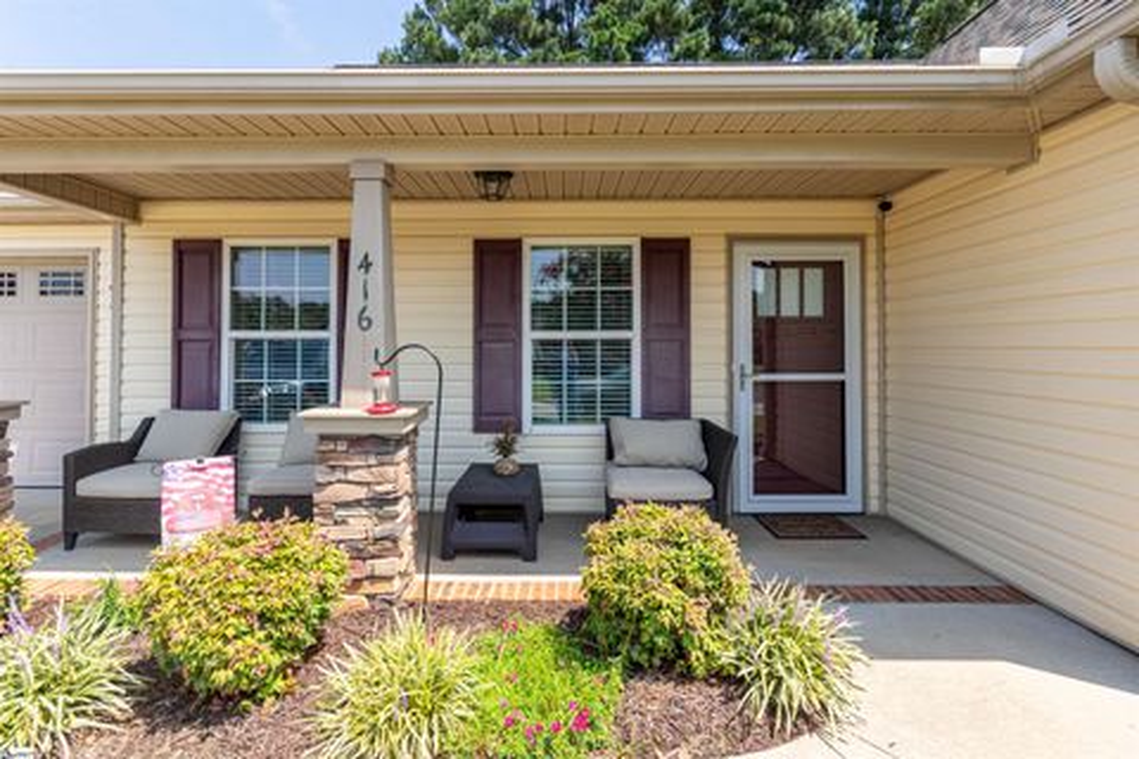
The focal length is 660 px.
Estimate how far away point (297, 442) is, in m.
4.766
